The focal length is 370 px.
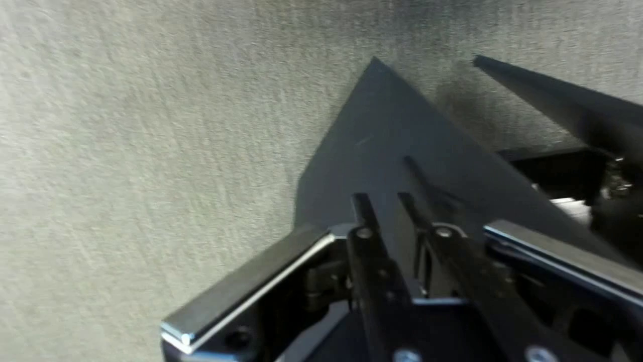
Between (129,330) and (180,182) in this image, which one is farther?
(129,330)

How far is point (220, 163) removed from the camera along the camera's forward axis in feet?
3.08

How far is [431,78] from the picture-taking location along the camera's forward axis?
2.760ft

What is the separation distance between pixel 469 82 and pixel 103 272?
3.689ft

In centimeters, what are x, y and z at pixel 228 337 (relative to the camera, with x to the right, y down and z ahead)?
(-2.2, 3.7, 8.7)

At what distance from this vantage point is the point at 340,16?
788 mm

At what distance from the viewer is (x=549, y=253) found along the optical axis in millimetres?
111

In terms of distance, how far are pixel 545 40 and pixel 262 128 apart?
66.1 centimetres

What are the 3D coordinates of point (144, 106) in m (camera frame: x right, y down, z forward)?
(-0.419, -0.179, 0.875)

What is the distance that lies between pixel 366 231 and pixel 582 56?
3.050 ft

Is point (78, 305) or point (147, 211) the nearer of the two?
point (147, 211)

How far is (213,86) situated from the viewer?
0.85 m

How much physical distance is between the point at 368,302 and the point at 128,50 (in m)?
0.91

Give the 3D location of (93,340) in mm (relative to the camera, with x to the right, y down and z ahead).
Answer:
(-744, 519, 1205)

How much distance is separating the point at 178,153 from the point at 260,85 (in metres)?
0.28

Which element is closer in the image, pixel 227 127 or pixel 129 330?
pixel 227 127

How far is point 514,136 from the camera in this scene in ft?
2.94

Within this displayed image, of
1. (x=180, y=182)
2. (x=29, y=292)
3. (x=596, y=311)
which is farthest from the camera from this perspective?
(x=29, y=292)

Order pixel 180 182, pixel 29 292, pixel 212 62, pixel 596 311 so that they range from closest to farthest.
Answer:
pixel 596 311 → pixel 212 62 → pixel 180 182 → pixel 29 292

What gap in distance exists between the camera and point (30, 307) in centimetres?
114.4

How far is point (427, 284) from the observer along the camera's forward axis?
12.9cm

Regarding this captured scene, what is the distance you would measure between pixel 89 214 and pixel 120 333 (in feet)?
1.46

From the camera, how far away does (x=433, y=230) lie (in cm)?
13.0
